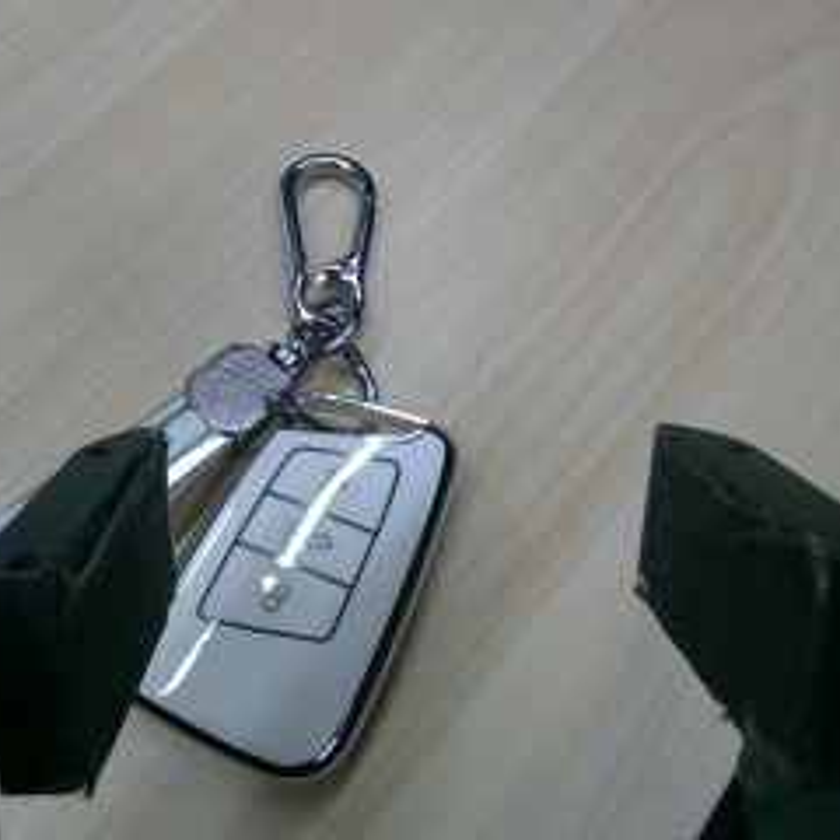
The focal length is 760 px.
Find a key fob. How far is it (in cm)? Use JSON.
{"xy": [306, 565], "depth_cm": 13.2}
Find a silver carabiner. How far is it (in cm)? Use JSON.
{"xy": [327, 299], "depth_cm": 16.4}
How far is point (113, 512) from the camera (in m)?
0.08
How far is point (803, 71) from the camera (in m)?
0.19
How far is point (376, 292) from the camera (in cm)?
16.8
